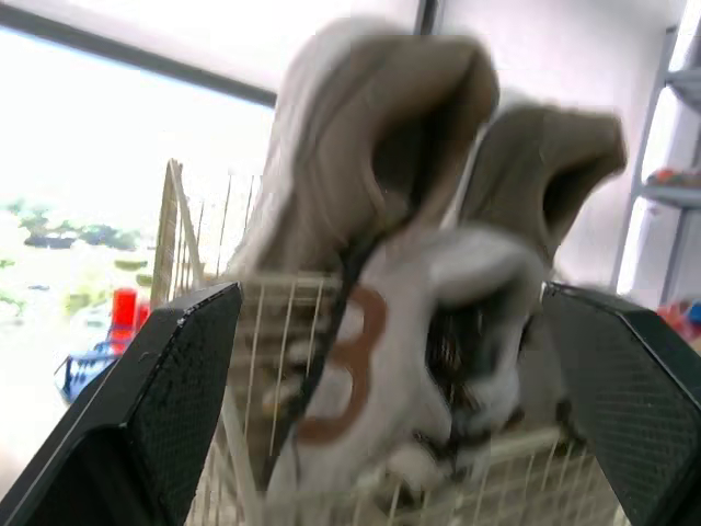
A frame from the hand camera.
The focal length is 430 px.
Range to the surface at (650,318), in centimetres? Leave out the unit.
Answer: 7.5
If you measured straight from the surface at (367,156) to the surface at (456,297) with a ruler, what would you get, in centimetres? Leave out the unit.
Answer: 7.4
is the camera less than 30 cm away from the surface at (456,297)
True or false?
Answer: True.
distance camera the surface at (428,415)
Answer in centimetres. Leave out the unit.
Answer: 12.7
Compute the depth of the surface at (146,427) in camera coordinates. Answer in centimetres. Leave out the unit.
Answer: 6.1
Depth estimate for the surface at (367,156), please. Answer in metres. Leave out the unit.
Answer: 0.173
